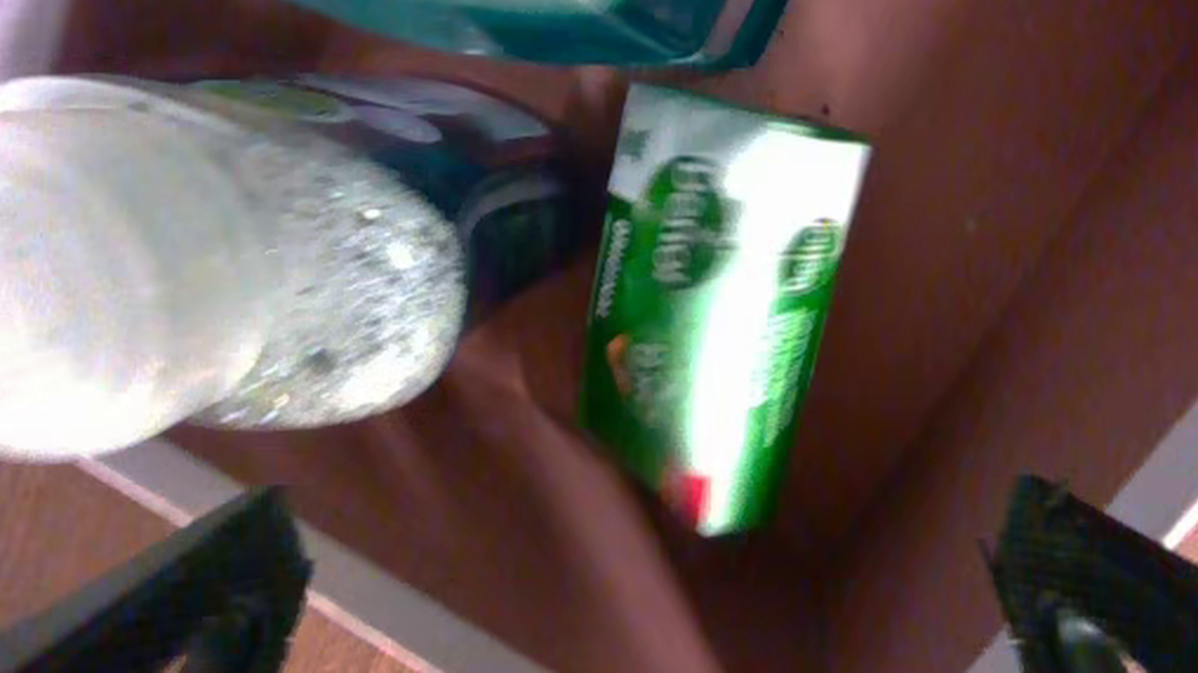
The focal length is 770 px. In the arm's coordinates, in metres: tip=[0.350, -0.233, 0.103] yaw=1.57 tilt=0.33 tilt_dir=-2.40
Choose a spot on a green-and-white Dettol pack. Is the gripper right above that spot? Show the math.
Green-and-white Dettol pack: at (735, 180)
Where the gripper would land: (724, 346)
Offset right in the picture ≈ 0.001 m
Offset up in the picture ≈ 0.034 m
Picture right, in the arm's axes = (cos(yaw), sin(yaw)) = (cos(1.57), sin(1.57)) = (0.001, 1.000)
Picture up, in the arm's axes = (-sin(yaw), cos(yaw)) = (-1.000, 0.001)
Move = offset right * picture right + offset up * picture up = 0.001 * (0.001, 1.000) + 0.034 * (-1.000, 0.001) = (-0.034, 0.001) m
New position = tip + move = (0.350, -0.233) + (-0.034, 0.001) = (0.316, -0.232) m
Distance to move = sqrt((-0.034)^2 + 0.001^2) = 0.034 m
Lined up (within 0.02 m)? 0.034 >= 0.02, so no
